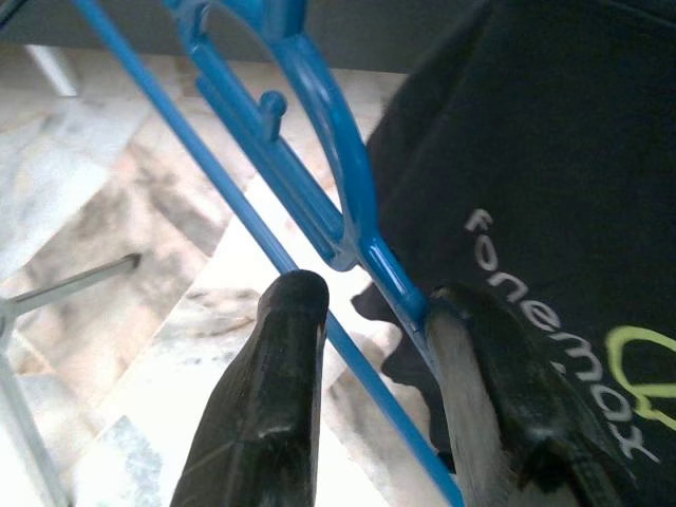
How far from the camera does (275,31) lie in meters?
0.08

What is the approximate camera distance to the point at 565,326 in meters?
0.28

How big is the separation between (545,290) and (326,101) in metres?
0.25

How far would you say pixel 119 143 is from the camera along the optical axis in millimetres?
1001

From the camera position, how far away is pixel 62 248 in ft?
2.88

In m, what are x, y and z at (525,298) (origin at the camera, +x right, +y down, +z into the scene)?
(0.131, 0.031, 0.299)

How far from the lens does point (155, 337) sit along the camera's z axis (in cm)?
81.6

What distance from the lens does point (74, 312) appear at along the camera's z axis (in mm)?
827

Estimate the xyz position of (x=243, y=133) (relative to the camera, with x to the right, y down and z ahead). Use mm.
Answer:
(-30, -38, 133)

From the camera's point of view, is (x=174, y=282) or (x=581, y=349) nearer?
(x=581, y=349)

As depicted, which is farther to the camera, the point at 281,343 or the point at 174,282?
the point at 174,282

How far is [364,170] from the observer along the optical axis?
0.289 ft

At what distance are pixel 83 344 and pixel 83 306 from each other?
76 mm

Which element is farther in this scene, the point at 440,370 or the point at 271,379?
the point at 440,370

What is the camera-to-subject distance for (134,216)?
92.4cm

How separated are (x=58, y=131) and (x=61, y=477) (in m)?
0.75

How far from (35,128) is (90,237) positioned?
1.118 feet

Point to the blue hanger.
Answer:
[317, 105]
